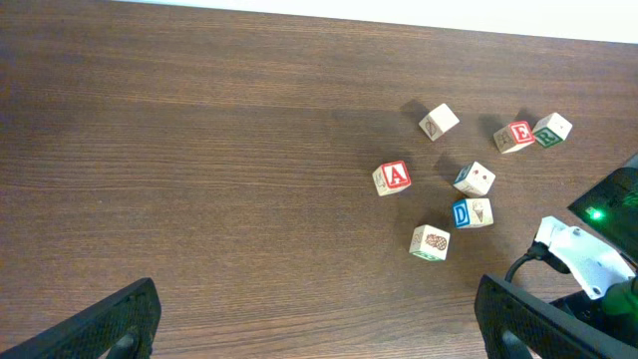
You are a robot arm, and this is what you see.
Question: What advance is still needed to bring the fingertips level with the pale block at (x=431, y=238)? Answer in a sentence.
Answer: The pale block at (x=431, y=238) lies ahead of the gripper tips, along the gripper axis, by 0.219 metres.

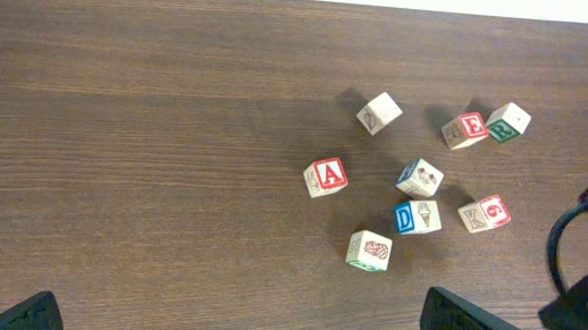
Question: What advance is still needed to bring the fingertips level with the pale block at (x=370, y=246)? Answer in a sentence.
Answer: The pale block at (x=370, y=246) lies ahead of the gripper tips, along the gripper axis, by 0.219 metres.

